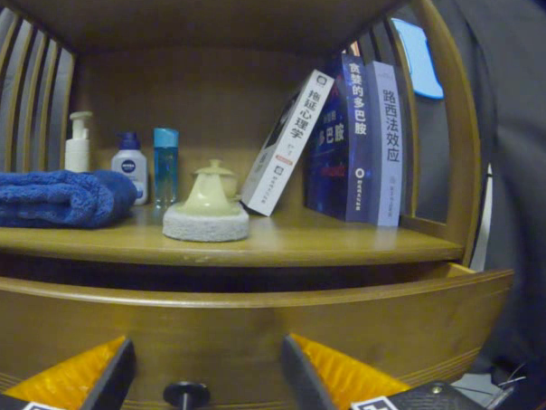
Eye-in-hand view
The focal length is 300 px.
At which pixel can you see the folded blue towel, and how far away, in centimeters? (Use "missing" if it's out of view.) column 47, row 199, 21.5 cm
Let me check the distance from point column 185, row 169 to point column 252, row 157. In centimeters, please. Somewhere around 12.7 cm.
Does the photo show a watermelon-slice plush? No
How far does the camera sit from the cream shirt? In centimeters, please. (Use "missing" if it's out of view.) missing
